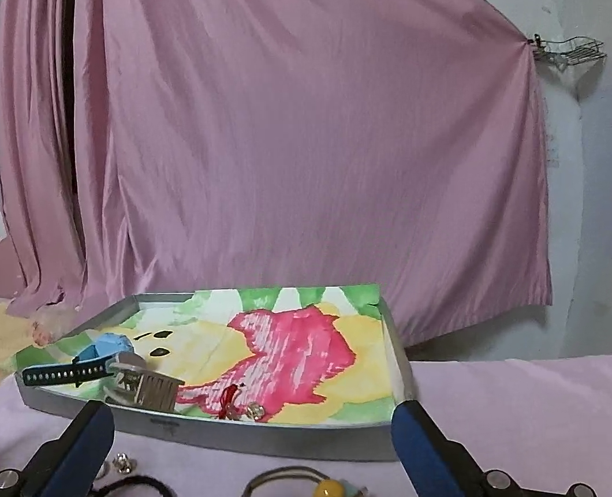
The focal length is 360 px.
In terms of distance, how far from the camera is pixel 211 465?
20.0 centimetres

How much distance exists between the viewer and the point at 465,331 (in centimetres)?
113.3

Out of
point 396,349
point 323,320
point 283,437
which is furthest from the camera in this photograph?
point 323,320

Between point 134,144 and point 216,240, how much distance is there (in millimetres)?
419

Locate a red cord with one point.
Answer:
(230, 400)

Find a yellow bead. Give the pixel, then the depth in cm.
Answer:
(329, 493), 15.9 cm

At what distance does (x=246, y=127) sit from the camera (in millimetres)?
1025

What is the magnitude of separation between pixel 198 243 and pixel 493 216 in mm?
896

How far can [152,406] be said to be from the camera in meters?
0.221

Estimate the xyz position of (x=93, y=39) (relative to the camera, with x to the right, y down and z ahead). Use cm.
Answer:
(-70.8, -80.3, 95.4)

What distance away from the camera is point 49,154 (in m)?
1.147

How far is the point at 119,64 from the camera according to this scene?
37.68 inches

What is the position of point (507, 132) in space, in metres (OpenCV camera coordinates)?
(0.626, -0.376, 0.930)

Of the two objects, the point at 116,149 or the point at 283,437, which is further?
the point at 116,149

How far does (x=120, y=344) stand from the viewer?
0.289 m

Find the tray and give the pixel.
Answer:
(282, 439)

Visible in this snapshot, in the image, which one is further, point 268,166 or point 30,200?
point 30,200

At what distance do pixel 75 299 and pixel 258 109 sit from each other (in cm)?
108.8

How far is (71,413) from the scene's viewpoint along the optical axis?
0.735 ft

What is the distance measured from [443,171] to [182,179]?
0.783 metres
